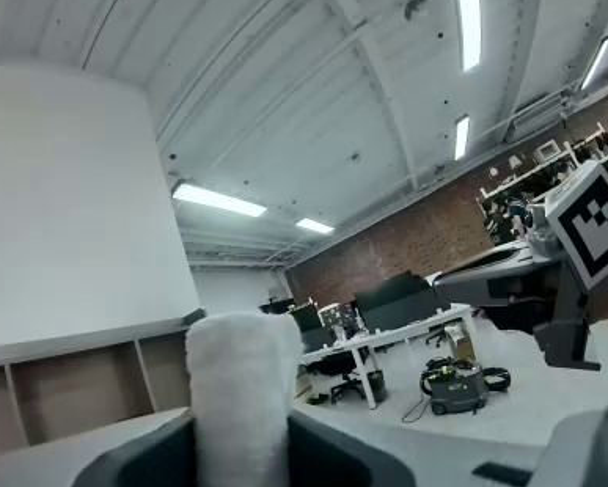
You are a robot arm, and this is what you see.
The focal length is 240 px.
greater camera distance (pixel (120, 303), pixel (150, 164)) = pixel (150, 164)
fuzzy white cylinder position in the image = (242, 426)
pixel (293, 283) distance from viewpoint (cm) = 617
